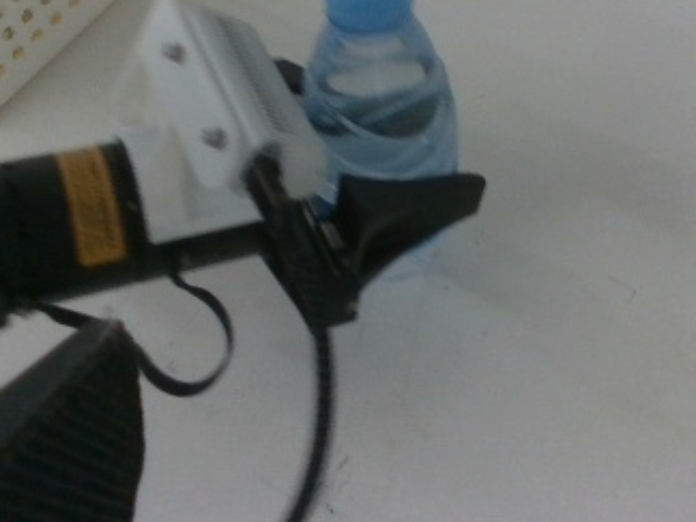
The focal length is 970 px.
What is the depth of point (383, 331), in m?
0.45
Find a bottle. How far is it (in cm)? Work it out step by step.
Location: (379, 99)
Edges: (305, 86), (443, 67)
Apparent span = √((443 - 305)² + (86 - 67)²) = 139 px
Physical span ≈ 5.5 cm
Depth = focal length · physical span / apparent span = 970 · 5.5 / 139 = 38.4 cm
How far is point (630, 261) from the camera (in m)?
0.47
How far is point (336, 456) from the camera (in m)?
0.42
